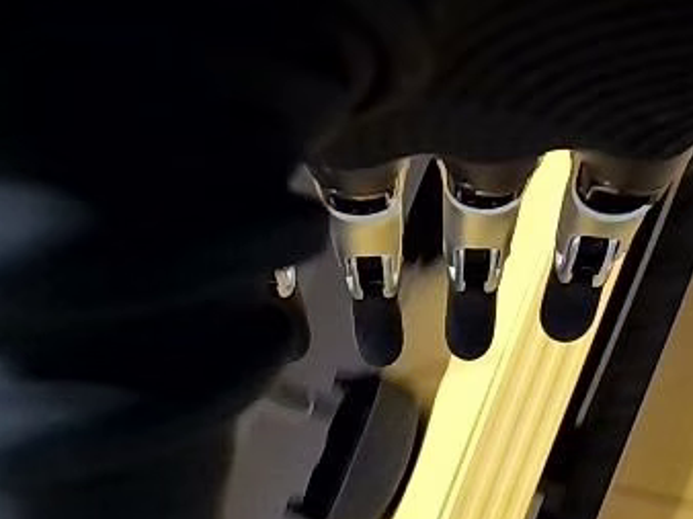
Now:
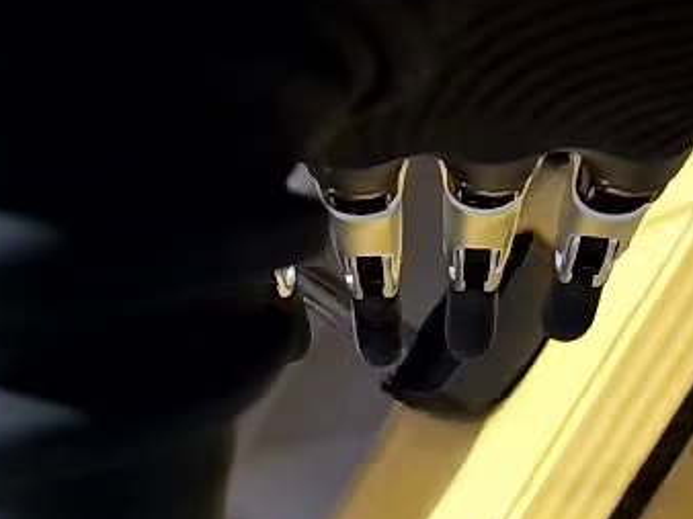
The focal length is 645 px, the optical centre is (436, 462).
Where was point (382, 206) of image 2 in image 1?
on the gripper
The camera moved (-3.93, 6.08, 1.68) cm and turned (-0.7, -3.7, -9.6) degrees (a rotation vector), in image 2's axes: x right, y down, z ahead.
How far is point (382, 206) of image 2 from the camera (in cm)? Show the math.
Same point in image 1: it moves with the camera, so can't triangulate
Depth ≈ 14.3 cm
